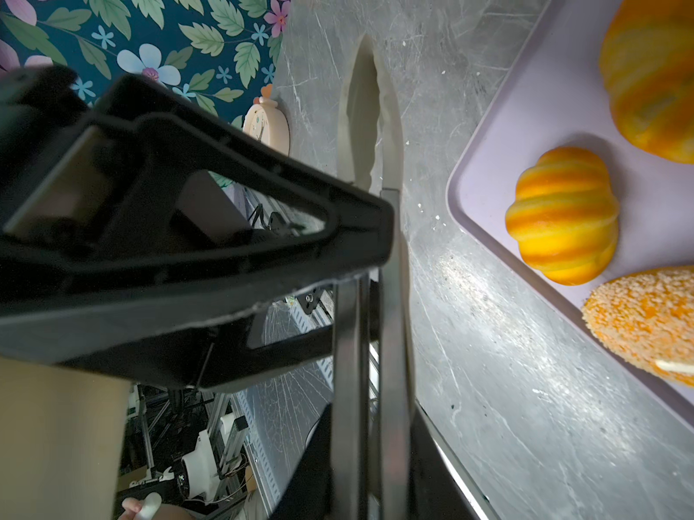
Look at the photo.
lens-to-surface at 79,418 distance (inches):
3.7
Euclidean distance the crumbed roll near 677,333 to the surface at 79,418 (inches):
10.1
lens-to-pumpkin-shaped bun near 690,89 distance (inches):
5.4
depth margin the surface at 493,182 over the surface at 59,415 (inches):
6.5
the crumbed roll near 677,333 depth value (inches):
5.5
